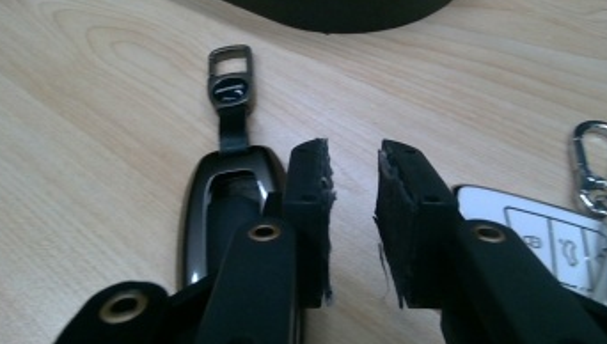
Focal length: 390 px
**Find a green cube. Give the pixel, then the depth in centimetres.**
not in the image

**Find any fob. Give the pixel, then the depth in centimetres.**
(235,181), 14cm

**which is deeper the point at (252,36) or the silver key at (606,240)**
point at (252,36)

